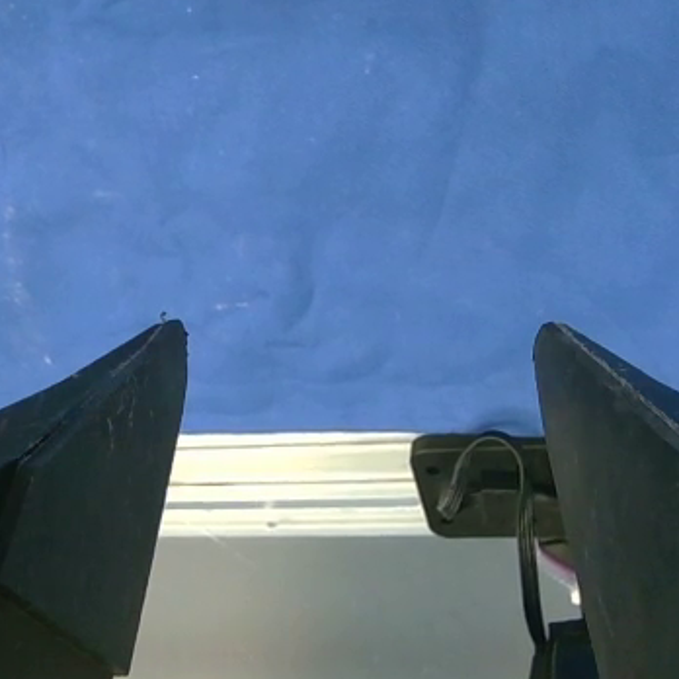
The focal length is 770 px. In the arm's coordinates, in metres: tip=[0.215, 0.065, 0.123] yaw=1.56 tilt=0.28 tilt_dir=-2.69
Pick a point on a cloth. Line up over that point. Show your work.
Cloth: at (365, 73)
Spot straight below the gripper: (409, 95)
Offset right in the picture: about -0.013 m
Offset up in the picture: about 0.006 m
Picture right, in the arm's axes = (cos(yaw), sin(yaw)) = (cos(1.56), sin(1.56)) = (0.011, 1.000)
Picture up, in the arm's axes = (-sin(yaw), cos(yaw)) = (-1.000, 0.011)
Move = offset right * picture right + offset up * picture up = -0.013 * (0.011, 1.000) + 0.006 * (-1.000, 0.011) = (-0.006, -0.013) m
Target = tip + move = (0.215, 0.065) + (-0.006, -0.013) = (0.209, 0.052) m
Length of the move = sqrt((-0.006)^2 + (-0.013)^2) = 0.014 m
Lined up to begin with (within 0.02 m)? 0.014 < 0.02, so yes
